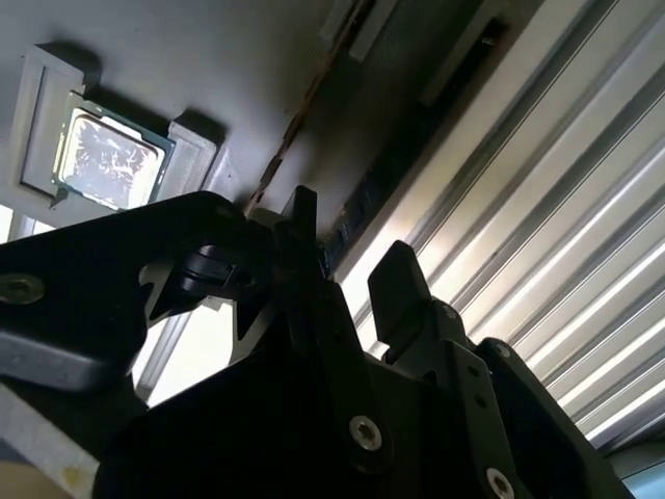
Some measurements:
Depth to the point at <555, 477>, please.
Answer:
The z-distance from the camera to the point at <555, 477> is 7.9 centimeters.
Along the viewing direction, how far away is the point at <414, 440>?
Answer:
The range from the camera to the point at <414, 440> is 7.2 centimeters.
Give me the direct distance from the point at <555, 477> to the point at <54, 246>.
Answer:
Going straight from the point at <555, 477> to the point at <54, 246> covers 10.4 centimeters.
